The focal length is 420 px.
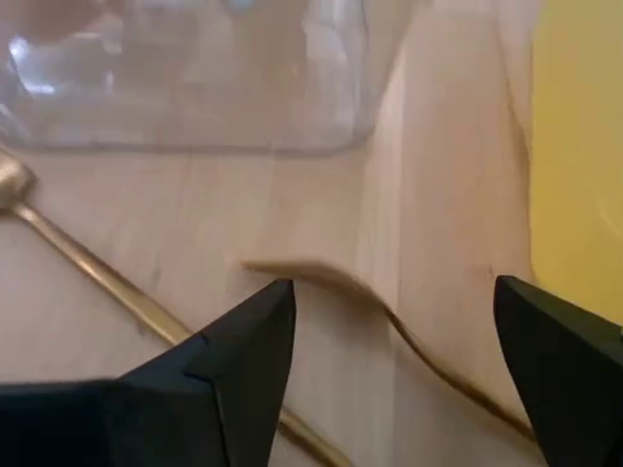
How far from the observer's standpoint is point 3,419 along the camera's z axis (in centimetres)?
3.7

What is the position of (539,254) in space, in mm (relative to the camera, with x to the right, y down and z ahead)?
(76, 7, 134)

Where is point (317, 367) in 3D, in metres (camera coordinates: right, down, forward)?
(0.002, 0.038, 0.119)

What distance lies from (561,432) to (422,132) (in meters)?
0.12

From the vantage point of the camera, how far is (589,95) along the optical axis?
0.18 meters

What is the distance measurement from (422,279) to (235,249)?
61mm

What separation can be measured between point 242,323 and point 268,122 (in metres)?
0.11

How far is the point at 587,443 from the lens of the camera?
6.6 centimetres

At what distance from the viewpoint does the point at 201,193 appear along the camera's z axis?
14.8cm

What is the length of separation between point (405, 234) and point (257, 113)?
0.08 m

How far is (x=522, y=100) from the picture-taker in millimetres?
180

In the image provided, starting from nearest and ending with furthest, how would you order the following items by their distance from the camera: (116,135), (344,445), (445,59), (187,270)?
(344,445) → (187,270) → (116,135) → (445,59)

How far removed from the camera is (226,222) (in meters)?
0.14

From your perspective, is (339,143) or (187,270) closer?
(187,270)

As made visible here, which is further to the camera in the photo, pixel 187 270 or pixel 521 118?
pixel 521 118

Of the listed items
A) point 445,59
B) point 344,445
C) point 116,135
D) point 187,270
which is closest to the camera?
point 344,445

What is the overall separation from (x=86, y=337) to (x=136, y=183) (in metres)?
0.05

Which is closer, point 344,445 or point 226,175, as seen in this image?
point 344,445

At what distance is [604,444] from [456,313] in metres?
0.07

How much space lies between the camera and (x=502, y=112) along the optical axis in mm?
176

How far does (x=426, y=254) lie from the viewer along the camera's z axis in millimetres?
138

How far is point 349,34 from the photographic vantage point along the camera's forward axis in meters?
0.20

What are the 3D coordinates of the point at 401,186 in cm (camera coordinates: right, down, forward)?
(3.4, -1.8, 15.3)
